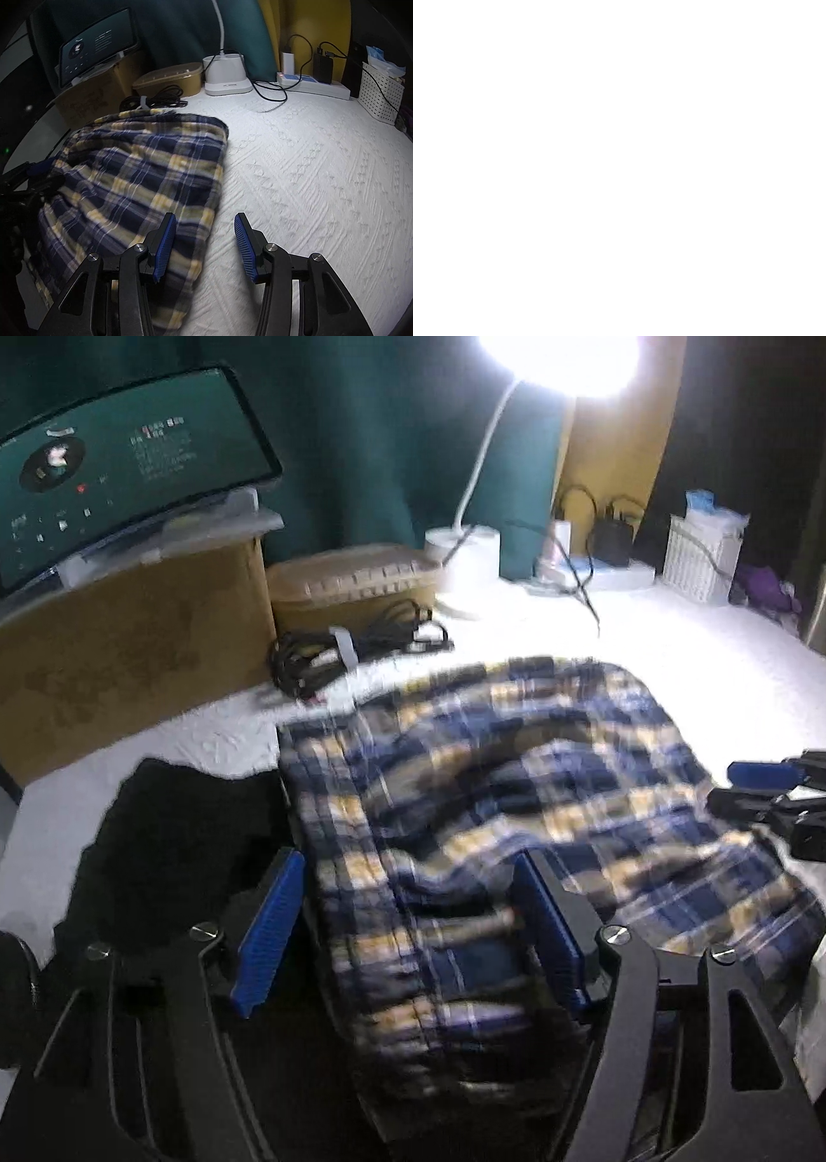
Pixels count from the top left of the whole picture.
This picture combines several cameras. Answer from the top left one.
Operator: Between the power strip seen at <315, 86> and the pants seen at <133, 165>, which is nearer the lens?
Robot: The pants
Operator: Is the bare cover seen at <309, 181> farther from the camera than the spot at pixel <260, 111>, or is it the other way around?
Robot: The spot at pixel <260, 111>
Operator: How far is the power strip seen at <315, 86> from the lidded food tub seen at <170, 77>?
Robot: Roughly 31.0 centimetres
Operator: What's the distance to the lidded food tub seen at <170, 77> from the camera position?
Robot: Roughly 27.2 centimetres
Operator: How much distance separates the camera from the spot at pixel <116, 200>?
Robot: Roughly 13.2 centimetres
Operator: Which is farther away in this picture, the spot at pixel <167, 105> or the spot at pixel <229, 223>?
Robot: The spot at pixel <167, 105>
